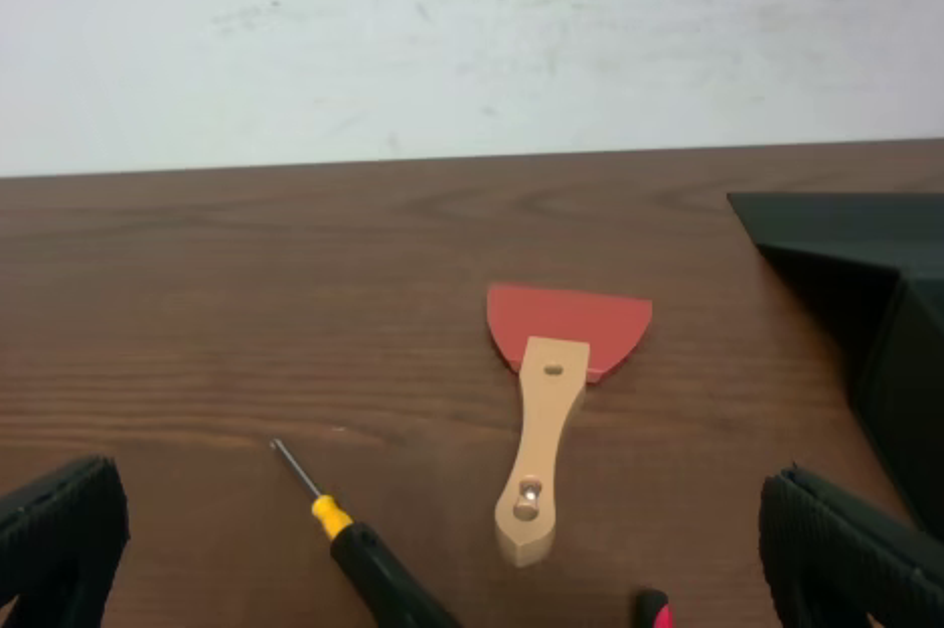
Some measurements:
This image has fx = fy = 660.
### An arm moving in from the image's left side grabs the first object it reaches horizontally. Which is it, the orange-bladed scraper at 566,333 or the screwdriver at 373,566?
The screwdriver.

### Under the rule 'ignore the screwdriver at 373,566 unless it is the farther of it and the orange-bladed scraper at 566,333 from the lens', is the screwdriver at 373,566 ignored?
Yes.

